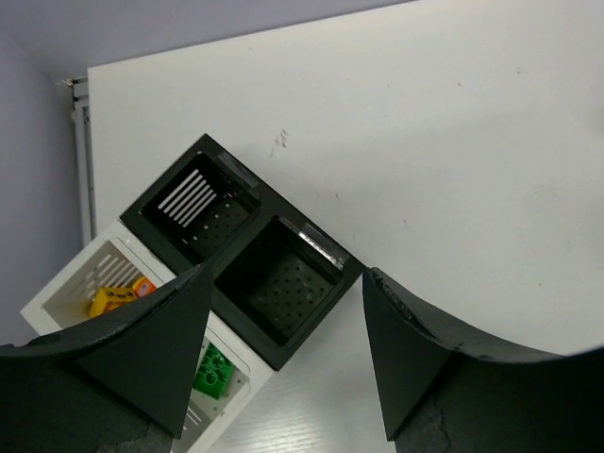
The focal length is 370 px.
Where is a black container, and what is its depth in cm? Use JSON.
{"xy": [279, 273], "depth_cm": 40.4}
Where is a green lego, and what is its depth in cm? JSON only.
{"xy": [214, 372], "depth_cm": 36.2}
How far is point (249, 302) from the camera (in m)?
0.397
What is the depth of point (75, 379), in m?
0.061
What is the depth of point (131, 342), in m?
0.081
